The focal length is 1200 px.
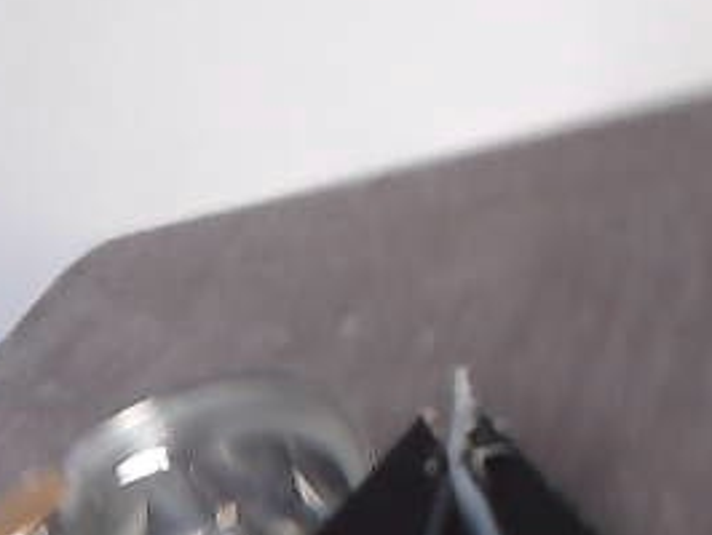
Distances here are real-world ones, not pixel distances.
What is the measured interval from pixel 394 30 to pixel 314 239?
17.7 cm

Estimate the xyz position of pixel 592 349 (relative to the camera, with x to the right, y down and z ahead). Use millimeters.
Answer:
(134, 46, 676)

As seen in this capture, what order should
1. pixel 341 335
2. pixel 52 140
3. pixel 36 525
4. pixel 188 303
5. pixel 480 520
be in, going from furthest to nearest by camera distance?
pixel 52 140 → pixel 188 303 → pixel 341 335 → pixel 36 525 → pixel 480 520

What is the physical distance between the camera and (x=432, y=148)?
0.978 meters

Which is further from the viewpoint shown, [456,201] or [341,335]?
[456,201]

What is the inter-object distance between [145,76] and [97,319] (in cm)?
21.2

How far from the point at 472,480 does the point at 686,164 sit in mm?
698

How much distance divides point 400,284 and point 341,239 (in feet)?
0.366

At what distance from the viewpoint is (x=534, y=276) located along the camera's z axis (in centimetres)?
76.2

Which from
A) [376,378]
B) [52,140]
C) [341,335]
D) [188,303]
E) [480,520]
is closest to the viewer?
[480,520]

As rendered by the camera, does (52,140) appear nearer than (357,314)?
No

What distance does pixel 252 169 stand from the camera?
107.1 centimetres

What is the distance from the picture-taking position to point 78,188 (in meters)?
1.181

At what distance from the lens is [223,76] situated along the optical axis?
101.7cm

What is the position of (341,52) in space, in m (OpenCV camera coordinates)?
(-0.012, -0.171, 0.954)

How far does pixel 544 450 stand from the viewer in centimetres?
63.3

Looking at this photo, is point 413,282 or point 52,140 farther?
point 52,140

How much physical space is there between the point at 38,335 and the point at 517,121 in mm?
460

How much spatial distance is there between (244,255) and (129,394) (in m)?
0.157

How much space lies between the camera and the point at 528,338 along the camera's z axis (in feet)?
2.345

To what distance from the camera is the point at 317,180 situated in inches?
41.27

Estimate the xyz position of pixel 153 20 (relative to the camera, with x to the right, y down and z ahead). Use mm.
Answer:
(-166, -205, 1007)

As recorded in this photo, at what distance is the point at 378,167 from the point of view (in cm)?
100.7
